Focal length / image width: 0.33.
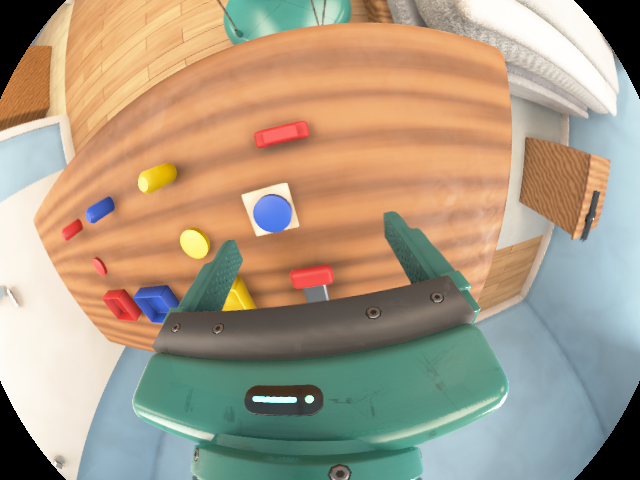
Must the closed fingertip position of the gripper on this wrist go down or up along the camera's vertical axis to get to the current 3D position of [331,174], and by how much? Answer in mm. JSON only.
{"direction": "up", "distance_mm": 69}

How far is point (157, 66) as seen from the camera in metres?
0.61

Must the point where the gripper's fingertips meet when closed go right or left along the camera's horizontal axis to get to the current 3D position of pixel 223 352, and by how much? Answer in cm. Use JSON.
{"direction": "left", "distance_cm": 2.1}

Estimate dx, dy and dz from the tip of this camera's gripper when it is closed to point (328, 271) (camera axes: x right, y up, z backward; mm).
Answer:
(18, -37, -80)

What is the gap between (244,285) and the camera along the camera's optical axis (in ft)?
0.94

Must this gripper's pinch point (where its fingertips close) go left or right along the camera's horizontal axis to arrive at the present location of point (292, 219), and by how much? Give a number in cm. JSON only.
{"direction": "left", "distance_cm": 2.3}

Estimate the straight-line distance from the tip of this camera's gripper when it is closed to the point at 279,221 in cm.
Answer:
8.7

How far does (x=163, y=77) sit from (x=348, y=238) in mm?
1285

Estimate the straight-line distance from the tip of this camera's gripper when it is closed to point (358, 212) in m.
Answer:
0.11

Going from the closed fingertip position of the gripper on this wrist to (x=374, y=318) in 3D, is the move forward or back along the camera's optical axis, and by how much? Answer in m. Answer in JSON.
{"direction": "back", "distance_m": 0.097}

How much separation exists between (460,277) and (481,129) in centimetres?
24.4

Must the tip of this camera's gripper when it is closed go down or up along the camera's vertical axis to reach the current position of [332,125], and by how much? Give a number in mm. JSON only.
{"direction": "up", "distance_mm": 115}

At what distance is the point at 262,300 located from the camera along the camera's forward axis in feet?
1.01

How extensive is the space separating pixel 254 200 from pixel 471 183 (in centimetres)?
27.8

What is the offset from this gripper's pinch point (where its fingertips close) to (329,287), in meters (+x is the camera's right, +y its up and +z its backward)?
(0.022, -0.070, -0.145)

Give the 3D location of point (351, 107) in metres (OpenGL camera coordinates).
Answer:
(0.032, 0.135, -0.184)

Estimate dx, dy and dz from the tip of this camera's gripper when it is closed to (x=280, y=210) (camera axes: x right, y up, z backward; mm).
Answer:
(-34, 30, -70)

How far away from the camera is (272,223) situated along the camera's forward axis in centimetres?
23.0

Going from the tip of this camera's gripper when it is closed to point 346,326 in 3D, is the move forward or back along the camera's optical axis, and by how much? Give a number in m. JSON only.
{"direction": "back", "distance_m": 0.097}

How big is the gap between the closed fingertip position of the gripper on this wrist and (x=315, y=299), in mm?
130
